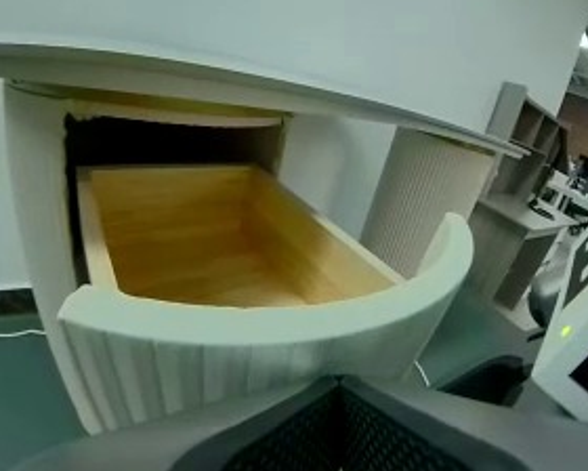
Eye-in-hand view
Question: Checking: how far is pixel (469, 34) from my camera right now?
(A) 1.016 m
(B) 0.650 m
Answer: (A)

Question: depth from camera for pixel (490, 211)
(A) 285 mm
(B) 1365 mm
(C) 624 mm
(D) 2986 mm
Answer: (B)

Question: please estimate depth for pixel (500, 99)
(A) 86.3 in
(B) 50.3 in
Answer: (B)

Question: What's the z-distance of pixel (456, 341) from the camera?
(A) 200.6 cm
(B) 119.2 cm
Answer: (B)

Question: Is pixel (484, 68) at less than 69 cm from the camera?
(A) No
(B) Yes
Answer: (A)

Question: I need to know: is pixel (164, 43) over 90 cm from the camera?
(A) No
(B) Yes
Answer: (A)

